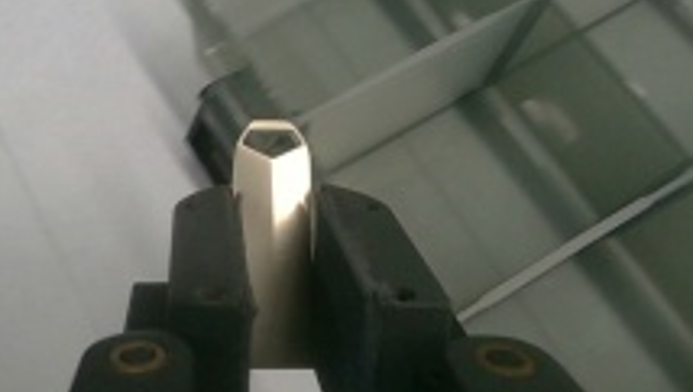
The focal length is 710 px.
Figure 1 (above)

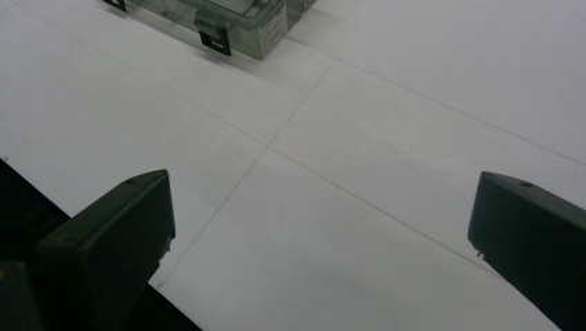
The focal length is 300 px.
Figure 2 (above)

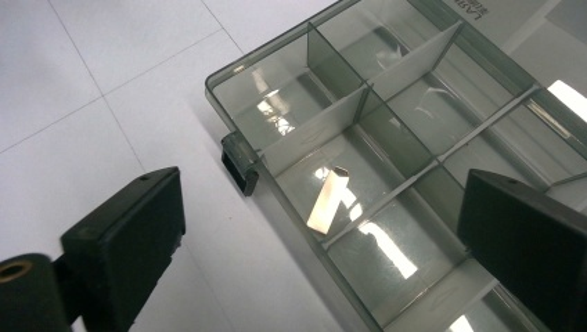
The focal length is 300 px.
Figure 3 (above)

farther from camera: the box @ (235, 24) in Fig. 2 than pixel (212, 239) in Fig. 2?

yes

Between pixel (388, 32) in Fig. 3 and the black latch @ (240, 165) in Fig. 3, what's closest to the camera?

black latch @ (240, 165) in Fig. 3

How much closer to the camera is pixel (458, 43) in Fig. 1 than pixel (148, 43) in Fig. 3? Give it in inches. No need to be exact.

2

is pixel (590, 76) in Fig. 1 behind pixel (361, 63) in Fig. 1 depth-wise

no

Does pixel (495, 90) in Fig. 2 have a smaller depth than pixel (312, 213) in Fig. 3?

no

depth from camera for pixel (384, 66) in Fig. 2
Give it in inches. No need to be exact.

9

